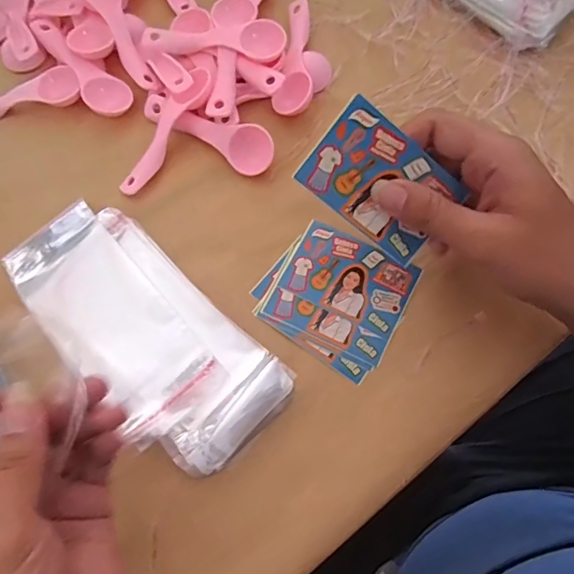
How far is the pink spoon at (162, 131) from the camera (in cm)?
35.8
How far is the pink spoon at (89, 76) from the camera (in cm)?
37.7
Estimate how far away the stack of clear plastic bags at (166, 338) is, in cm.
32.1
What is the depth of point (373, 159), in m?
0.28
